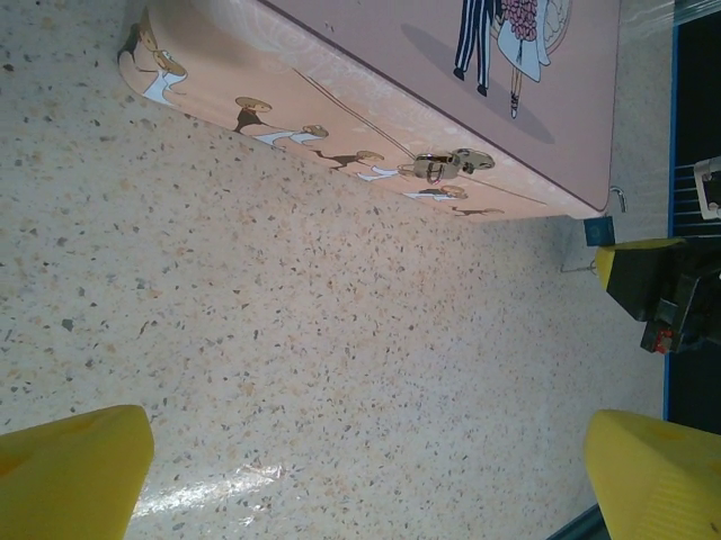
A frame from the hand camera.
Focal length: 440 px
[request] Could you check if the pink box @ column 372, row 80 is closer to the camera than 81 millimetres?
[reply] no
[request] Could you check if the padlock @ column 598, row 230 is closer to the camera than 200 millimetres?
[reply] no
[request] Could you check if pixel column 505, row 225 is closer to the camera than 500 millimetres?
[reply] yes
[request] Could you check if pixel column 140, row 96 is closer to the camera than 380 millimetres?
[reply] yes
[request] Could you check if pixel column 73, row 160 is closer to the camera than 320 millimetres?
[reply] yes
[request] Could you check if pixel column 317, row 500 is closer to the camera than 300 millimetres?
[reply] yes
